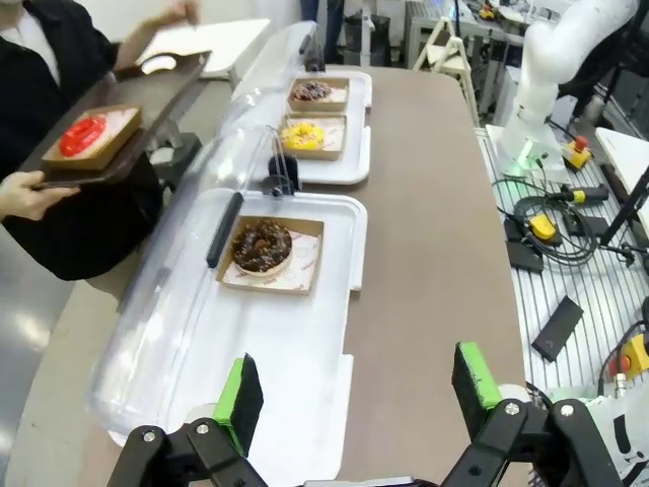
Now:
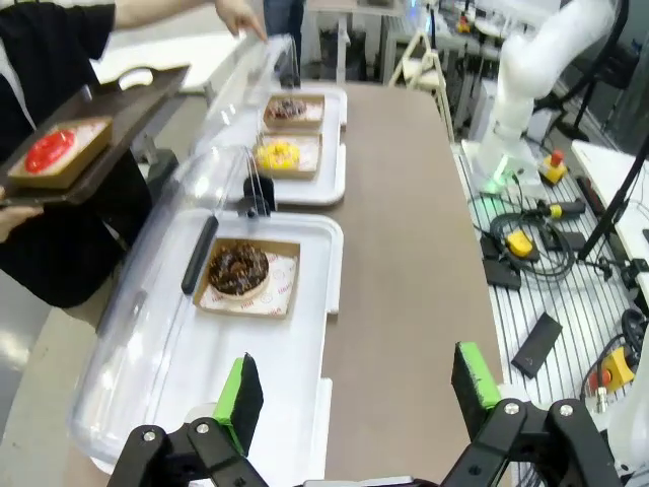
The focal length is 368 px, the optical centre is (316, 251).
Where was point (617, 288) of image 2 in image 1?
[638, 275]
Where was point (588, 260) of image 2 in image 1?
[610, 245]
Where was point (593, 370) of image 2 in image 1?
[613, 356]
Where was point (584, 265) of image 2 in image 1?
[606, 250]
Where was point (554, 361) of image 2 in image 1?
[574, 345]
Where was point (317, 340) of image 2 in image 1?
[339, 316]
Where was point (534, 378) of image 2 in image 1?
[554, 362]
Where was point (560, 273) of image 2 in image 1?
[582, 257]
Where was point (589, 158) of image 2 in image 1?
[613, 145]
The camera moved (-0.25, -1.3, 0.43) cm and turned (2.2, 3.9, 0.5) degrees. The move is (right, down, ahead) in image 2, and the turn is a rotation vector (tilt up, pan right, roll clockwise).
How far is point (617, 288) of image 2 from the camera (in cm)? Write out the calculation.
In image 1: (638, 275)
Lens distortion: too large to triangulate
Estimated depth ≈ 76.8 cm
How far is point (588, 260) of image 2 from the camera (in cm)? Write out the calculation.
In image 1: (610, 245)
Lens distortion: too large to triangulate
Estimated depth ≈ 80.9 cm
